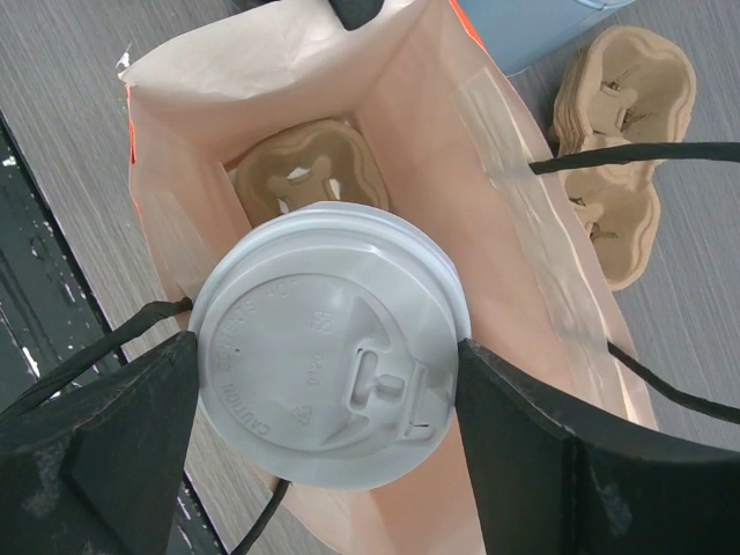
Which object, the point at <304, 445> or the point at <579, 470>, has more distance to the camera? point at <304, 445>
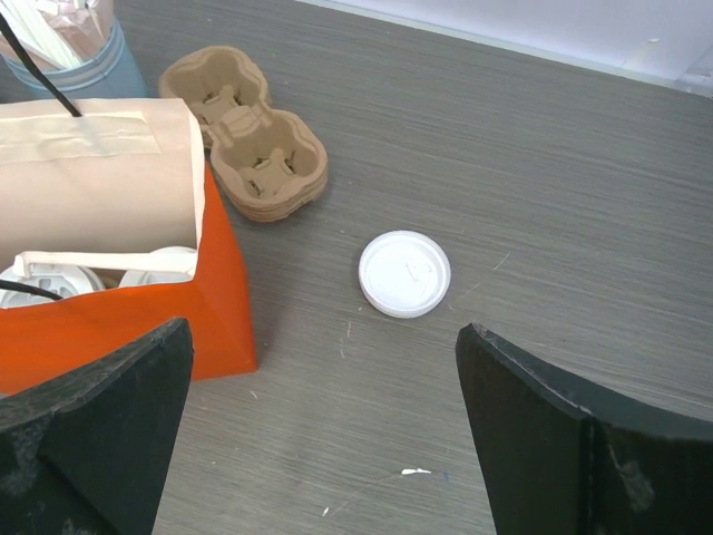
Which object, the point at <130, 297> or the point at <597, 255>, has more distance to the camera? point at <597, 255>
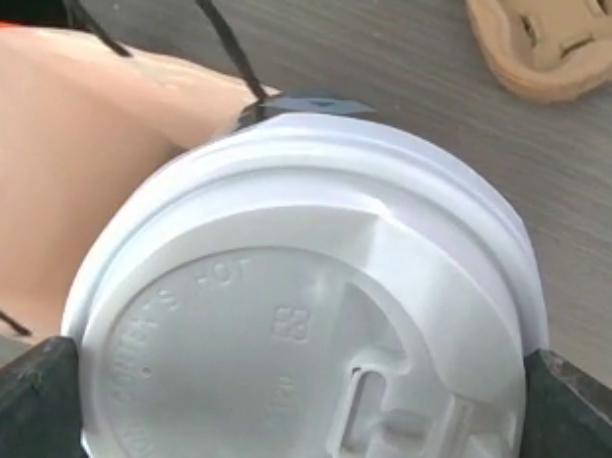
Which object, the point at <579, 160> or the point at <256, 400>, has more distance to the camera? point at <579, 160>
